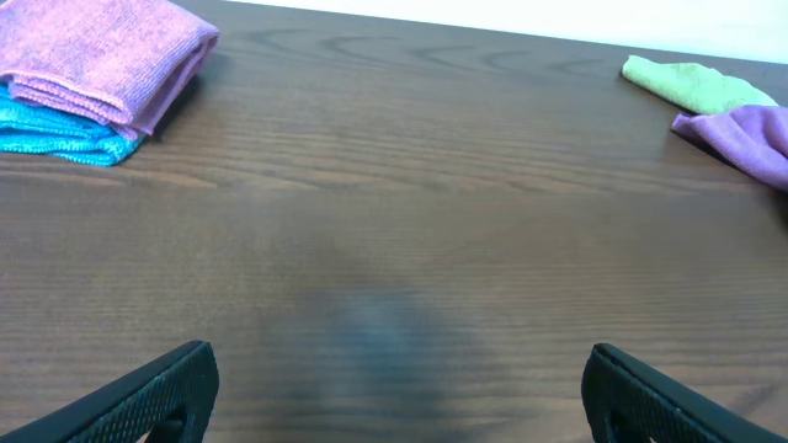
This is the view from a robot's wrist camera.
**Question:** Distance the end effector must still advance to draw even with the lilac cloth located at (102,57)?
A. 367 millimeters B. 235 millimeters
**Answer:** B

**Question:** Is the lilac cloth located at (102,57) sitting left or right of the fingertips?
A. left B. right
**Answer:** A

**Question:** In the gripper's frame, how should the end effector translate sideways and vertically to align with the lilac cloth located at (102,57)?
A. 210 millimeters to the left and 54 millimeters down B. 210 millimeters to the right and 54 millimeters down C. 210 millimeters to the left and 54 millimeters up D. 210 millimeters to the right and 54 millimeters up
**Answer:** C

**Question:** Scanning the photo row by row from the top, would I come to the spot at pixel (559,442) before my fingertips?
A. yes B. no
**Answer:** B

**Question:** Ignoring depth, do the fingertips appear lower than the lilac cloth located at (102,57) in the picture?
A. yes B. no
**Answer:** A

